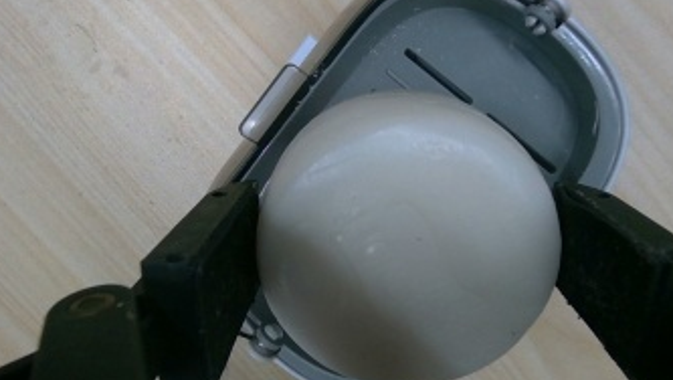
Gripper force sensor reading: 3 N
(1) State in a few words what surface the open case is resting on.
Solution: on a light wood-grain surface
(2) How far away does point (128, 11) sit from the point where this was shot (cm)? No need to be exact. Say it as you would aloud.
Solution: Sixteen centimetres
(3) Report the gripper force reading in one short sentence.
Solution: The gripper force sensor reads 3 N.
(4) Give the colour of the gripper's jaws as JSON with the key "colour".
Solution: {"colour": "black"}
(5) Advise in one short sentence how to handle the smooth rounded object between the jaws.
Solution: Grip it evenly from both sides with gentle, steady pressure so it doesn't slip out.
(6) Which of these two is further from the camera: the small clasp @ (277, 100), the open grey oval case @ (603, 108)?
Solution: The small clasp
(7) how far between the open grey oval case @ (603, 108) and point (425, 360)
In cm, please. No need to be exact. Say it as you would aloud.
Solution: Eight centimetres
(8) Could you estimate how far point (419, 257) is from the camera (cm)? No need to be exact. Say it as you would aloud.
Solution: Eight centimetres
